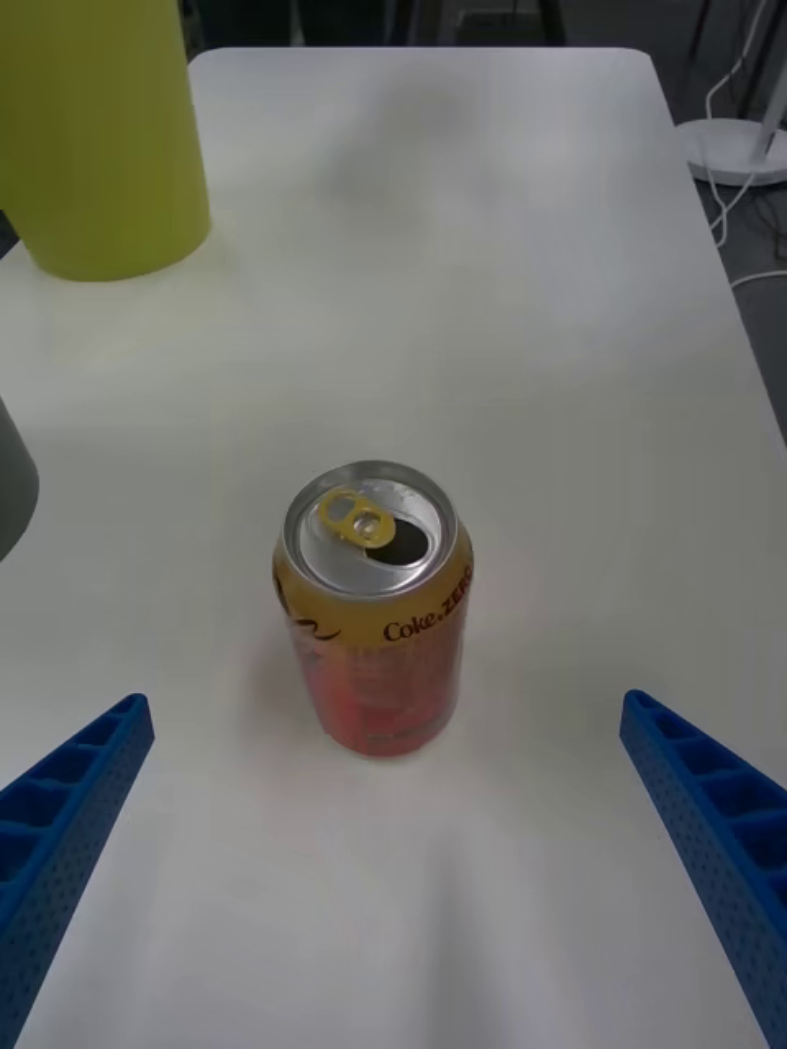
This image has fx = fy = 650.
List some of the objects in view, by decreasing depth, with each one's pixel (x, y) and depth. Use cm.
1. white round stand base: [722, 146], 224.1 cm
2. white cable: [722, 218], 207.1 cm
3. yellow-green container: [102, 177], 47.4 cm
4. red gold soda can: [374, 561], 19.5 cm

